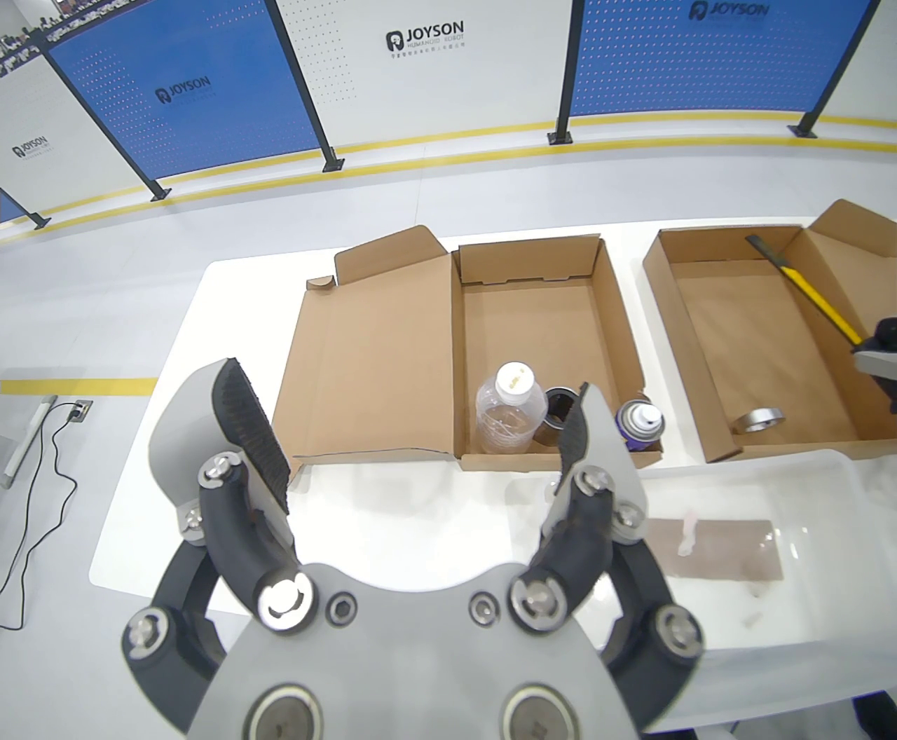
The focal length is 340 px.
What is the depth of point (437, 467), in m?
0.433
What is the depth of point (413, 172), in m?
2.098
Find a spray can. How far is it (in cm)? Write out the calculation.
Position in the image: (640, 422)
Opposite edges: (631, 400), (650, 444)
Span in pixels = sqrt((650 - 631)^2 + (444 - 400)^2) = 48 px
True span: about 4.6 cm
Depth = focal length * true span / span in pixels = 340 * 4.6 / 48 = 32.6 cm
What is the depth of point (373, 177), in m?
2.140
